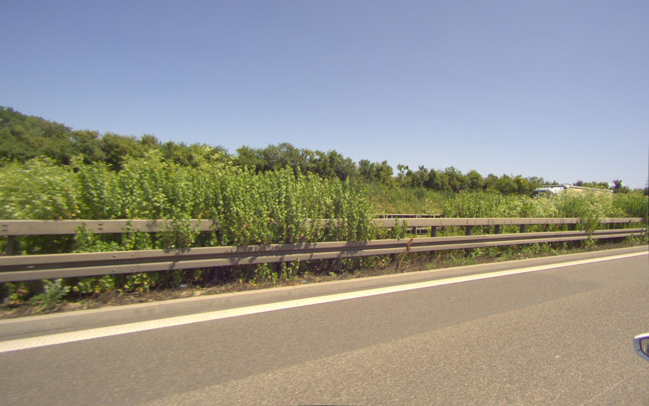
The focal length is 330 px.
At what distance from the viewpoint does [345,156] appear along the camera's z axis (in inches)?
1514

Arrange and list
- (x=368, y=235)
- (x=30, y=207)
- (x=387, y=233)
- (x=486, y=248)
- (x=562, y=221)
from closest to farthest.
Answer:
(x=30, y=207) < (x=368, y=235) < (x=387, y=233) < (x=486, y=248) < (x=562, y=221)

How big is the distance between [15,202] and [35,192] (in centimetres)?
50

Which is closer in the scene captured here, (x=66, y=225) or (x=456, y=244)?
(x=66, y=225)

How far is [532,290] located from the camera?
5915mm

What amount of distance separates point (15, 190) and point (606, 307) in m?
8.71

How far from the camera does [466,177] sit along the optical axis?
49662 mm

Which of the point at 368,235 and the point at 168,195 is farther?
the point at 368,235

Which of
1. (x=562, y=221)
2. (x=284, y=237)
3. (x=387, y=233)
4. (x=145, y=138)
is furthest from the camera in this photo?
(x=145, y=138)

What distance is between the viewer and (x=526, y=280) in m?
6.58

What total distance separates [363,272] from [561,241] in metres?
8.64

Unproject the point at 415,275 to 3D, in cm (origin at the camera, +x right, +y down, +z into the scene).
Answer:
(183, 140, 688)

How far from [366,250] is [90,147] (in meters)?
27.6

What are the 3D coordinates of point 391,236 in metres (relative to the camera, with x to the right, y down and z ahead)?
(1.39, 0.64, 7.17)

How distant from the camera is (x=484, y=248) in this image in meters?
9.15

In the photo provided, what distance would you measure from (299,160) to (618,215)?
26603 mm

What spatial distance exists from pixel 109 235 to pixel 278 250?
2.58 meters

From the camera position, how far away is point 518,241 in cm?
998

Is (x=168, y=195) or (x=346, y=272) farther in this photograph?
(x=346, y=272)

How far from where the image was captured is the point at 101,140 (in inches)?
1057

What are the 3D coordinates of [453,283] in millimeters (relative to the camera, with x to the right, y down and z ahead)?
(2416, 1421, 6333)

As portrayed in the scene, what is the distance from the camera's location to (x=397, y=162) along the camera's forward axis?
44662 mm

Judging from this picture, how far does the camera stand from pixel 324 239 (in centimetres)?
635
